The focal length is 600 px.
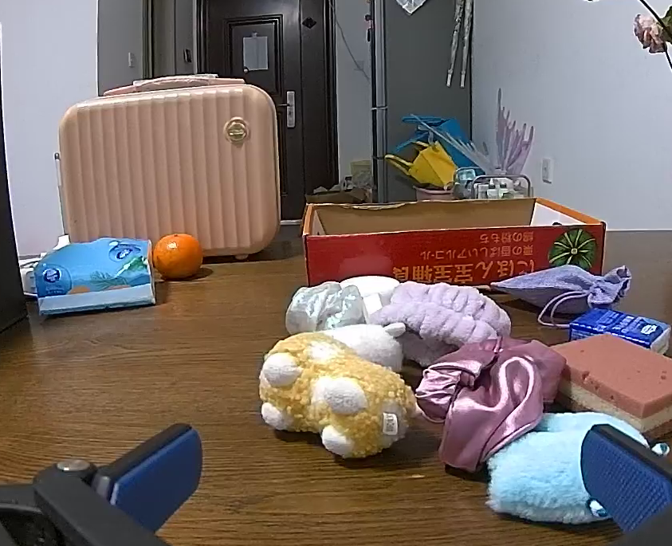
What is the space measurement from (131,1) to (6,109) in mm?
1008

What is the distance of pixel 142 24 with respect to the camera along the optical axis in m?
3.383

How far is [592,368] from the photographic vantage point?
1.160 feet

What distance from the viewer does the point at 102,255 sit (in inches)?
24.64

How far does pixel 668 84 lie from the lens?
122.6 centimetres

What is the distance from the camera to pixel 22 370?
18.40 inches

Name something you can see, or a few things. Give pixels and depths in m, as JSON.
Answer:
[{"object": "tissue pack", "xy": [94, 276], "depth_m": 0.597}, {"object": "pale blue scrunchie", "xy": [317, 308], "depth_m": 0.472}, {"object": "yellow plush toy", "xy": [335, 394], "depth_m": 0.315}, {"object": "orange", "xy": [178, 255], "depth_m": 0.713}, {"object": "lilac fluffy headband", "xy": [445, 312], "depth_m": 0.421}, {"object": "open red cardboard box", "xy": [453, 249], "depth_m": 0.599}]

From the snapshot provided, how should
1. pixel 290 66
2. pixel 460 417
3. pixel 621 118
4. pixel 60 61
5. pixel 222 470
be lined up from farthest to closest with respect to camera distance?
1. pixel 290 66
2. pixel 60 61
3. pixel 621 118
4. pixel 222 470
5. pixel 460 417

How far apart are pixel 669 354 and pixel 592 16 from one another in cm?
153.2

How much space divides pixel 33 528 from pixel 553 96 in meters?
2.198

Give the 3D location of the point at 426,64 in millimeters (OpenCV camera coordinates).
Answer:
(488, -1167, 3172)

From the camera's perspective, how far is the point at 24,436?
359 millimetres

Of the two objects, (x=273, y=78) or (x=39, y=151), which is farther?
(x=273, y=78)

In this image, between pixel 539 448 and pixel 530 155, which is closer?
pixel 539 448

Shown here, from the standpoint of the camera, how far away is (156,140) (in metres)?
0.748

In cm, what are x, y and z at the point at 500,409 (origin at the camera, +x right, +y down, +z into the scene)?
(8.4, 7.1, 29.6)

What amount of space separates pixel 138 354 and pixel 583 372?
0.360m

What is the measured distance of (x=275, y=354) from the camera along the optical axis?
1.153 ft
